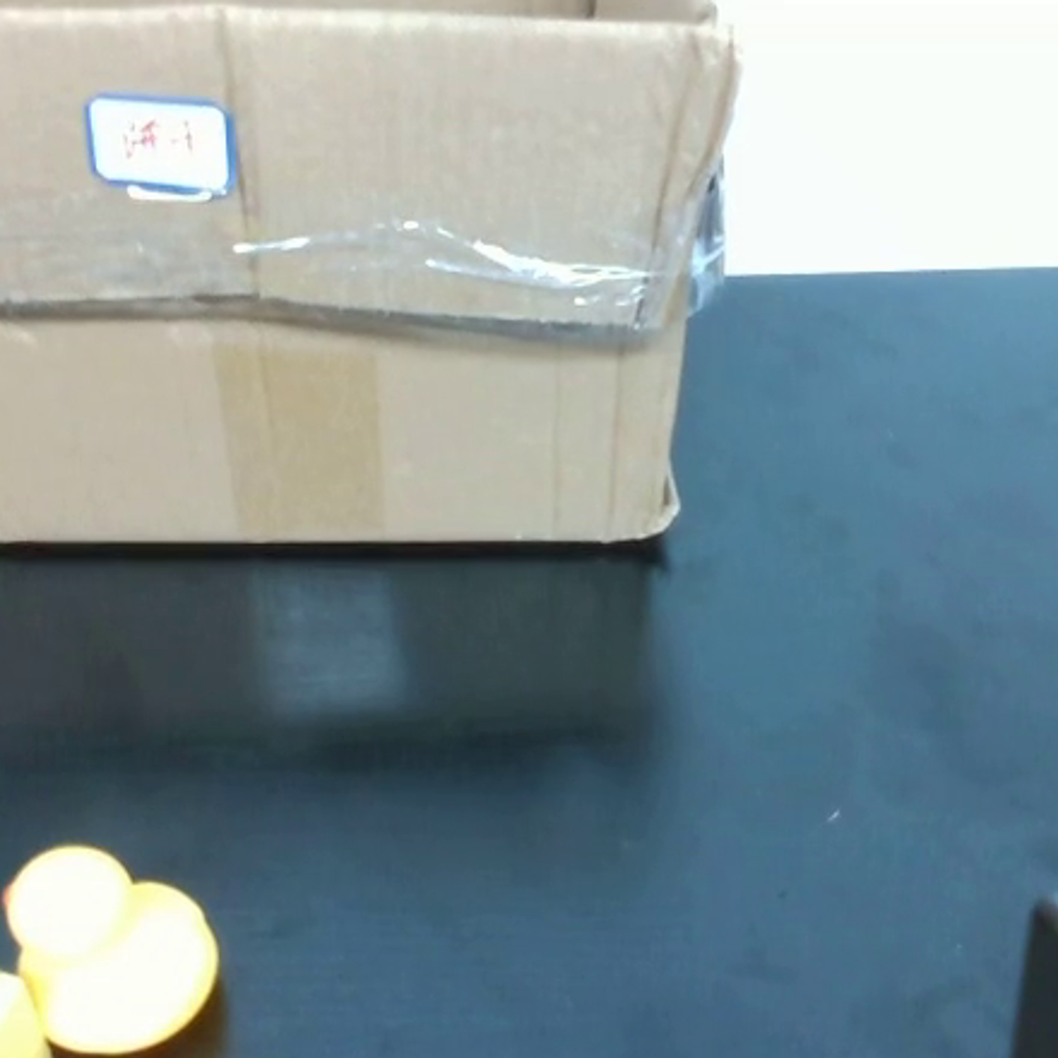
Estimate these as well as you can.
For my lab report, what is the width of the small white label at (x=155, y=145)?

25 millimeters

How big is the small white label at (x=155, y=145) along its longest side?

39 millimeters

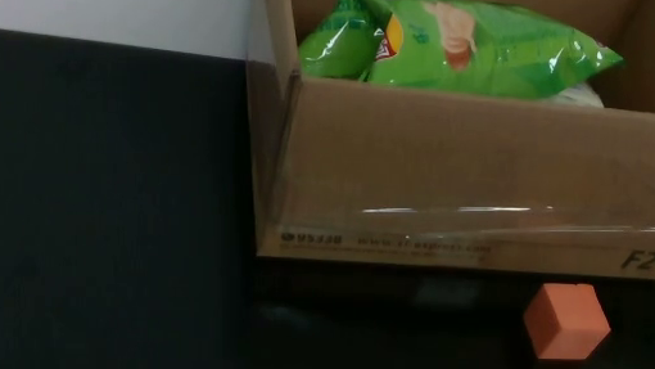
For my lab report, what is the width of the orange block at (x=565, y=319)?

53 millimeters

